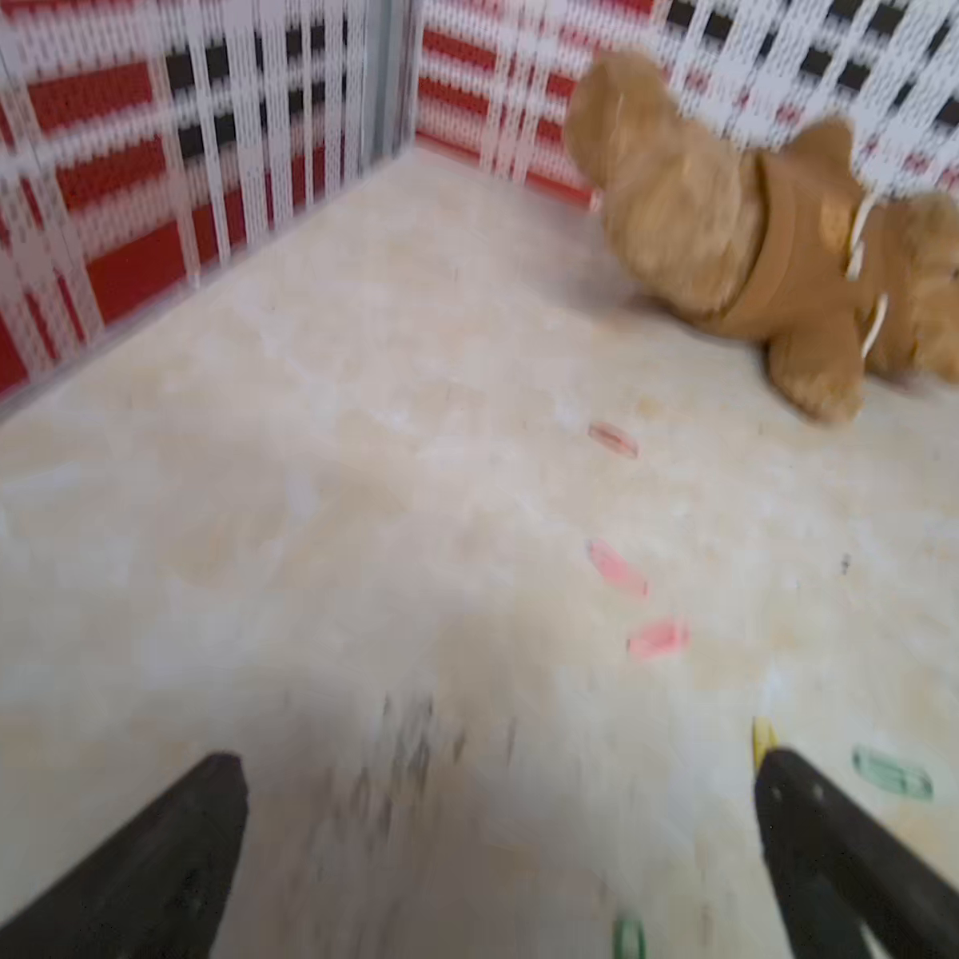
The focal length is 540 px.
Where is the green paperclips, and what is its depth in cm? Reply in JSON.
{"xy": [892, 772], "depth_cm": 19.6}
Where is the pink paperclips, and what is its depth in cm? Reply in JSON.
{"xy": [614, 569], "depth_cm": 22.9}
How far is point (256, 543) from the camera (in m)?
0.20
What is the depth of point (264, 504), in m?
0.21
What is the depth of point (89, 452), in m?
0.21
